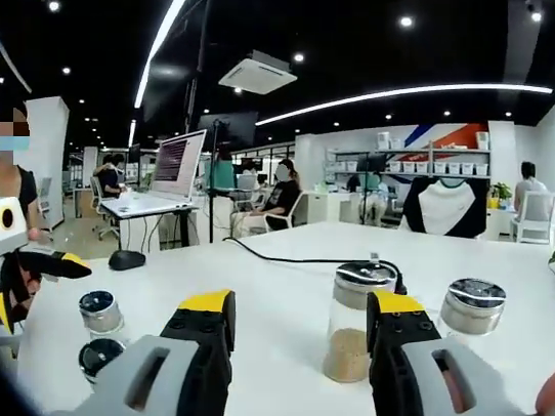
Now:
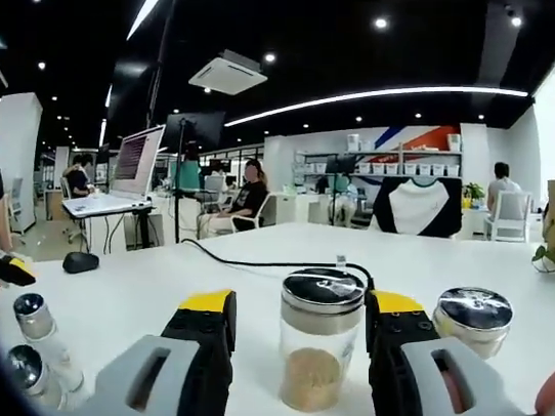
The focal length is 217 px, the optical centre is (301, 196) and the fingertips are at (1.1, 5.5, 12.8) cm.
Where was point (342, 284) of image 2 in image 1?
[380, 273]
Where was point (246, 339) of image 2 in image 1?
[292, 324]
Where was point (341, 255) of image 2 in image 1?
[374, 252]
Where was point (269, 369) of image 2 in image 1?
[312, 348]
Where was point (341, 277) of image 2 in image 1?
[378, 268]
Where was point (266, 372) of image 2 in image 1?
[310, 351]
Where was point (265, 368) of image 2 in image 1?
[309, 347]
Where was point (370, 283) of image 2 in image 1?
[399, 277]
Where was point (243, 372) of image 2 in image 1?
[290, 351]
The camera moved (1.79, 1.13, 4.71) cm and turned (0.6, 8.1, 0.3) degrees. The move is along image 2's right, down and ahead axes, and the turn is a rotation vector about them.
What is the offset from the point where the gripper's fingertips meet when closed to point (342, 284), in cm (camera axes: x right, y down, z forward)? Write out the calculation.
In image 1: (380, 273)
Lens distortion: too large to triangulate
Depth ≈ 12.8 cm
Right of the camera ≈ 2.6 cm
Down from the camera ≈ 5.6 cm
Offset = (right, down, depth) - fingertips = (2.6, 5.6, 12.8) - (1.1, 5.5, 12.8) = (1.5, 0.1, 0.0) cm
Between the fingers? yes
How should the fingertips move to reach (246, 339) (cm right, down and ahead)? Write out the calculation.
In image 1: (292, 324)
Lens distortion: too large to triangulate
Depth ≈ 20.9 cm
Right of the camera ≈ -6.5 cm
Down from the camera ≈ 16.9 cm
Offset = (right, down, depth) - fingertips = (-6.5, 16.9, 20.9) - (1.1, 5.5, 12.8) = (-7.6, 11.4, 8.1) cm
Between the fingers? no
